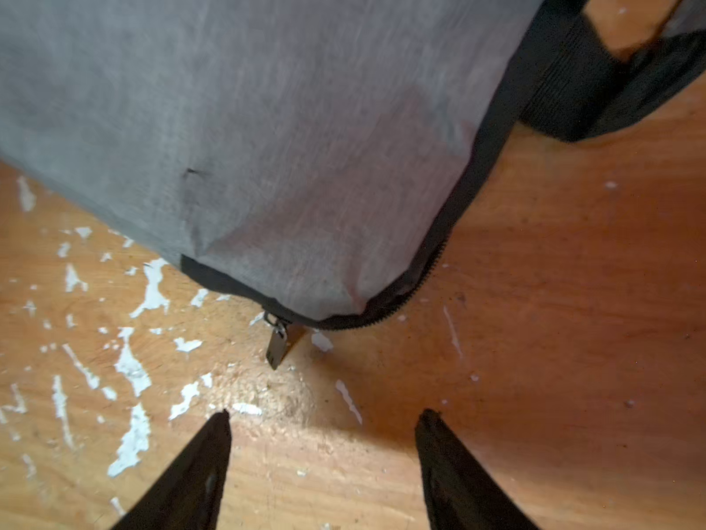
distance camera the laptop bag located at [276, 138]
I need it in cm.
Approximately 9.1 cm.

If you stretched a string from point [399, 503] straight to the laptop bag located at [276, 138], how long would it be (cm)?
They're about 14.0 cm apart.

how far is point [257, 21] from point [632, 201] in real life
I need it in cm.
Somewhere around 14.3 cm.

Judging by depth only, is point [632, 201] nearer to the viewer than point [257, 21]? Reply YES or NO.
NO

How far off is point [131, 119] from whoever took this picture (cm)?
Point [131, 119] sits about 8.7 cm away.

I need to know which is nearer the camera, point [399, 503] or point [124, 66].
I'd say point [124, 66].

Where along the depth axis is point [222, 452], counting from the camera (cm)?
8.6 cm from the camera.

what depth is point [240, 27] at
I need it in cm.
Close to 8.6 cm.

